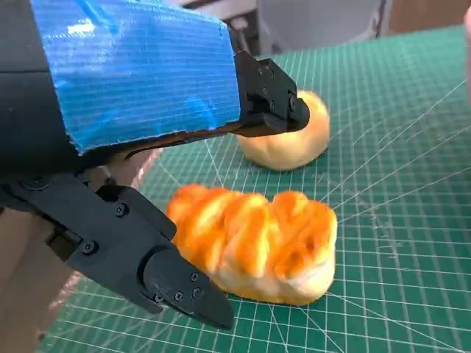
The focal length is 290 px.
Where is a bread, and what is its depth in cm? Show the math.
Location: (287, 151)
Edge pixels: (255, 163), (326, 111)
Apparent size = sqrt((326 - 255)^2 + (163 - 111)^2) = 88 px
Physical size: about 7.1 cm
Distance from the camera = focal length * physical size / apparent size = 290 * 7.1 / 88 = 23.4 cm
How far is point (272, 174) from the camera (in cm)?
24.1
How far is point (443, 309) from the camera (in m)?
0.141
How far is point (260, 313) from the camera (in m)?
0.161
